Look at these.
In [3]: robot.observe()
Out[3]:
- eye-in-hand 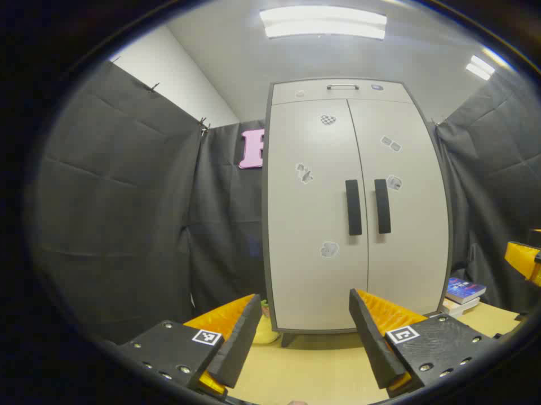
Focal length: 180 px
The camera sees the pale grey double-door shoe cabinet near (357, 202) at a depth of 16.1 in.
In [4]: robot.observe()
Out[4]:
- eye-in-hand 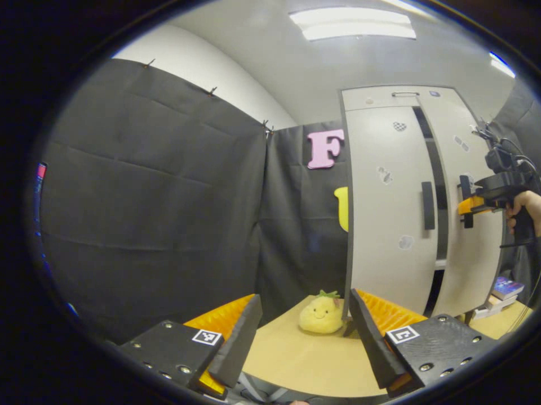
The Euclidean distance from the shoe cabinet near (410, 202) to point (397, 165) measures 5.4 in.
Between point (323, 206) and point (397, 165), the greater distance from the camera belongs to point (323, 206).
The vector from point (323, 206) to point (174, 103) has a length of 46.6 in.
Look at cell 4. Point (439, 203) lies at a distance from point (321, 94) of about 116.0 in.
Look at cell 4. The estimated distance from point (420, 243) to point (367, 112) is 21.7 in.
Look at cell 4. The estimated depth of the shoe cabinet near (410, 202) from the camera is 15.7 in.
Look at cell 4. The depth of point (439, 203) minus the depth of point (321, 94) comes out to -81.7 in.
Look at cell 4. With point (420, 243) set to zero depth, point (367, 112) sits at 6.3 in.
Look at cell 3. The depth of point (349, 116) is 19.6 in.
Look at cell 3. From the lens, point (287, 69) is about 76.2 in away.
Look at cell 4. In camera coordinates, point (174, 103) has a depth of 30.0 in.
